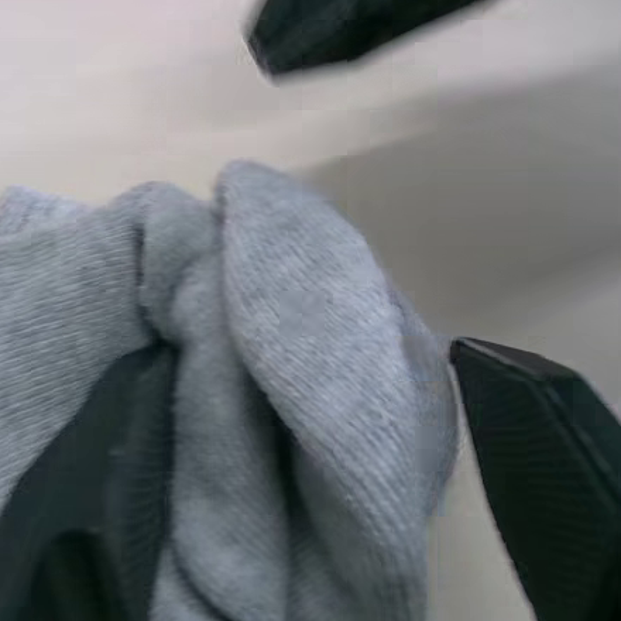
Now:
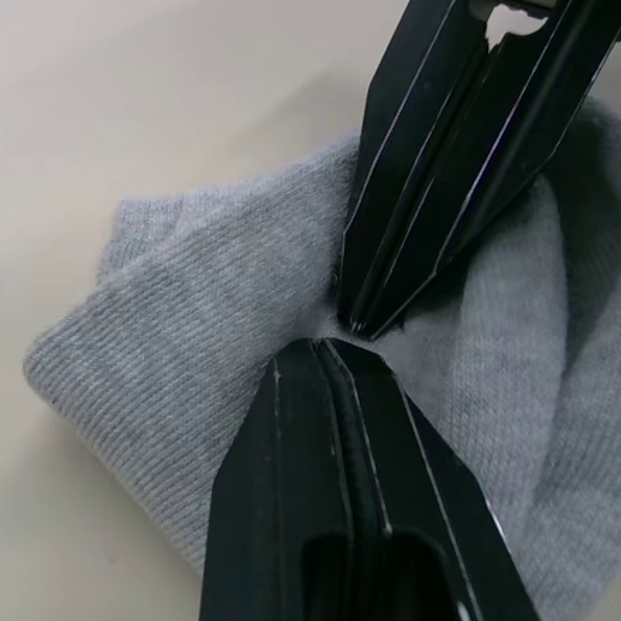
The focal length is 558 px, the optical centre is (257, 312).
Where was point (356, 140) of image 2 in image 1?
moved
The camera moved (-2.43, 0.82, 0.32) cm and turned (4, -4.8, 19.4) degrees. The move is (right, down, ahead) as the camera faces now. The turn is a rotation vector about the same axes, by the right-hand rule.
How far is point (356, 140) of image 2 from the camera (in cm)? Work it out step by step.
Match in image 1: it moved, so can't triangulate
Depth: about 10.0 cm
